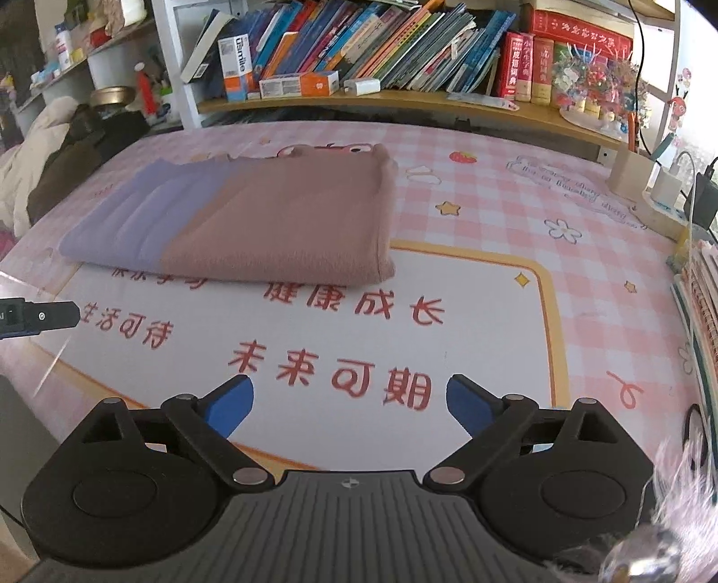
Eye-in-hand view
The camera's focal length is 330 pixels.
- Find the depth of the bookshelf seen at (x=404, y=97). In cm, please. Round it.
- 50cm
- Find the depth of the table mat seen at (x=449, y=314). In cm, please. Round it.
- 23cm
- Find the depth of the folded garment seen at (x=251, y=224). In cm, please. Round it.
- 28cm
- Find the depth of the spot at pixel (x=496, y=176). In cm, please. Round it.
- 37cm
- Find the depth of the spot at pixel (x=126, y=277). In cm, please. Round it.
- 29cm
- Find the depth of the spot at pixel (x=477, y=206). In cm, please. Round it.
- 32cm
